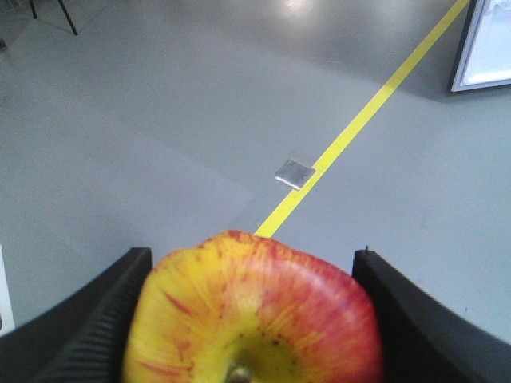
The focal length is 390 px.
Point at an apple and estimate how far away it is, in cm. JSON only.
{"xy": [242, 307], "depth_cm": 9.5}
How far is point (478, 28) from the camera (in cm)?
133.5
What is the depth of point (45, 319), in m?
0.080
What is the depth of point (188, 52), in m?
2.149
